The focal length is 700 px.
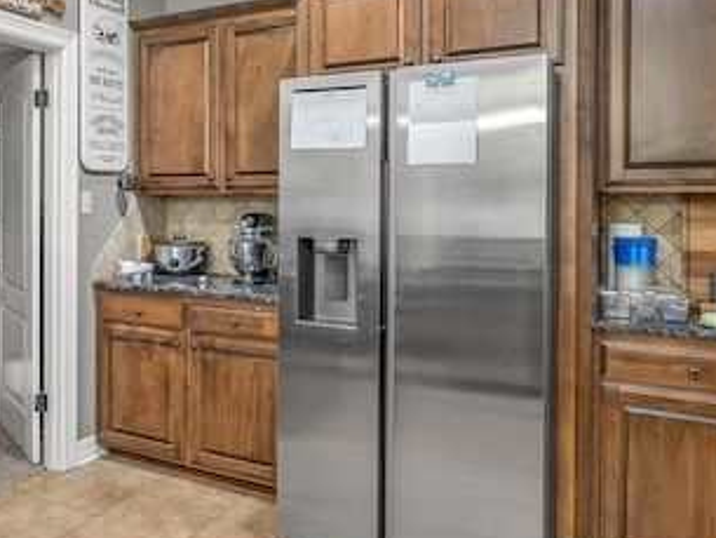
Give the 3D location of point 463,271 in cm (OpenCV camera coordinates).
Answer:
(33, 0, 247)

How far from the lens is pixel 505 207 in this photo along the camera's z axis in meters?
2.41

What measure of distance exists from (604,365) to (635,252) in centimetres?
50

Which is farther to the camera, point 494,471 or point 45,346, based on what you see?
point 45,346

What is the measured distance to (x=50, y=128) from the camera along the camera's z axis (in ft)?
10.3

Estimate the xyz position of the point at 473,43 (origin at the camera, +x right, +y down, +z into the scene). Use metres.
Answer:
(0.40, -0.83, 2.65)

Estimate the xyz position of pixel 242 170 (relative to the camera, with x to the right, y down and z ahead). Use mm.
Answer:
(-571, -486, 3385)

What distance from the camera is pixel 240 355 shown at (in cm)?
317

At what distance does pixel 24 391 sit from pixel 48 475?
0.45 m

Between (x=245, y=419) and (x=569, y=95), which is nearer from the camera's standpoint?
(x=569, y=95)

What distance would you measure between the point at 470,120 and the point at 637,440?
122cm

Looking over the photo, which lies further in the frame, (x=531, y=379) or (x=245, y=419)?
(x=245, y=419)

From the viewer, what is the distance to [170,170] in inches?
139

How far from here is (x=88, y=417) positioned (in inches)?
136

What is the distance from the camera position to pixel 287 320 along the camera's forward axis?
8.84ft

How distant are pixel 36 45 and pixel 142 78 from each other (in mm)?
659

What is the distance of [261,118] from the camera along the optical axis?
333 cm

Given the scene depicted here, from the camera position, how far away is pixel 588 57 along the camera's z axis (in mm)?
2564

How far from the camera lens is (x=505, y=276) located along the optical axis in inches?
95.9

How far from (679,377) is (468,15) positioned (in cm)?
142

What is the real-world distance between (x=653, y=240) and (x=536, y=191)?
30.7 inches
